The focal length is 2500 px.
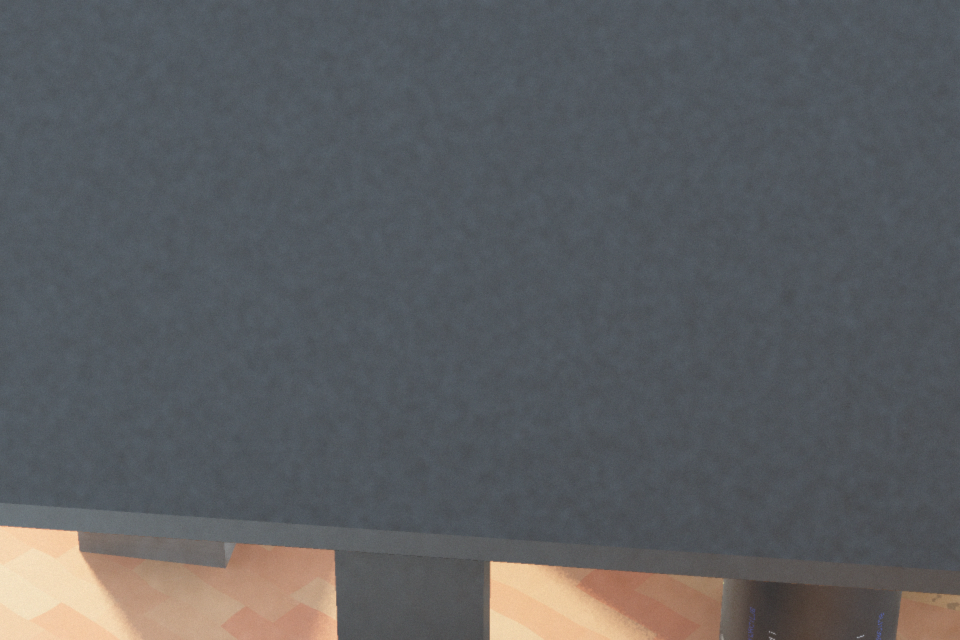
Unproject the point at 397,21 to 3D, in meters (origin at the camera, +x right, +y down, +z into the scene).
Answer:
(-0.026, -0.093, 0.780)

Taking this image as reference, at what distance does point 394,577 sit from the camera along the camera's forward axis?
91.7 centimetres

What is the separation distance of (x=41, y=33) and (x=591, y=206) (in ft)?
0.606

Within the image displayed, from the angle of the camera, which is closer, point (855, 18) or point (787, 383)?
point (855, 18)

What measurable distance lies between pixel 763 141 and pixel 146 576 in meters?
0.430

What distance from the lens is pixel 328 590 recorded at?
109.7cm

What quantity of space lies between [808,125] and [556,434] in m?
0.148

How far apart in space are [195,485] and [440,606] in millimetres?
104

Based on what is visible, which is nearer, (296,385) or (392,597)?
(296,385)

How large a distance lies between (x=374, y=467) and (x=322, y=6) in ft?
0.587

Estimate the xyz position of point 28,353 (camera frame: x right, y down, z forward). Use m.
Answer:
(-0.157, 0.012, 0.866)

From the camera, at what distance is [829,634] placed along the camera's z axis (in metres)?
1.005

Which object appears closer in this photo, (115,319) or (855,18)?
(855,18)

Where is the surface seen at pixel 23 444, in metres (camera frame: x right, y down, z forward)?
(-0.163, 0.044, 0.888)

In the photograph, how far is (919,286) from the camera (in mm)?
813

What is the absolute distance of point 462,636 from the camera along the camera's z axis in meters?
0.929

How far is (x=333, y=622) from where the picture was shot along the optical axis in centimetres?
107.9

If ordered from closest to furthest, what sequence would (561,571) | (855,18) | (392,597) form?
(855,18)
(392,597)
(561,571)

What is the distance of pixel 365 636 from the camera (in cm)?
93.4

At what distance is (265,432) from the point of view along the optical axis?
0.874 meters

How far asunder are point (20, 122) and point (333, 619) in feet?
1.117

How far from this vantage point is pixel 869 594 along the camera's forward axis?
1000 mm

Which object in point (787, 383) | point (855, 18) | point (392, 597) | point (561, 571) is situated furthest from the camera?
point (561, 571)
